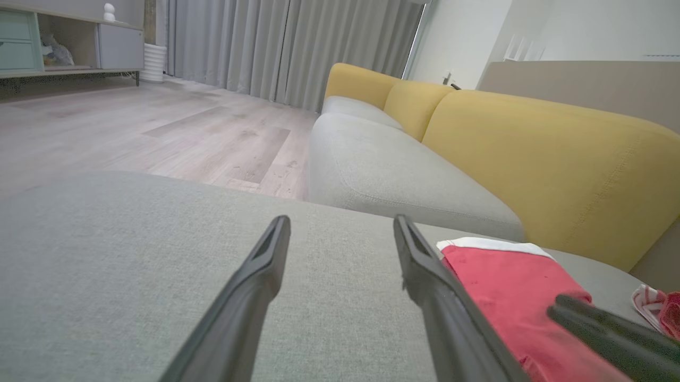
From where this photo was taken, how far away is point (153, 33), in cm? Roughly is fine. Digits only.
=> 247
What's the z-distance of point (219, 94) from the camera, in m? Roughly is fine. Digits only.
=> 2.91
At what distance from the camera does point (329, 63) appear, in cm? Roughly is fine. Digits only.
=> 328
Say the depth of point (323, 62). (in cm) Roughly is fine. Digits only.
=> 327
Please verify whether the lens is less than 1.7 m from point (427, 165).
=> Yes
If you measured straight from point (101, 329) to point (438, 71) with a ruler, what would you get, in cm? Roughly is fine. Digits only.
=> 274
